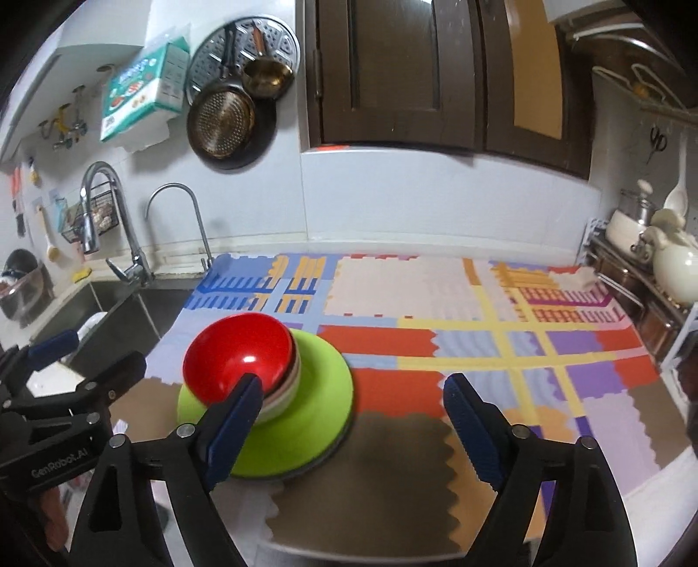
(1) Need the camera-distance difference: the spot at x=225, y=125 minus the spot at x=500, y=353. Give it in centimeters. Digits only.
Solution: 6.7
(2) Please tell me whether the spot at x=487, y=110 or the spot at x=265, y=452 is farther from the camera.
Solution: spot at x=487, y=110
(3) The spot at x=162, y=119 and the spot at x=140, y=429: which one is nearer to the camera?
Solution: spot at x=140, y=429
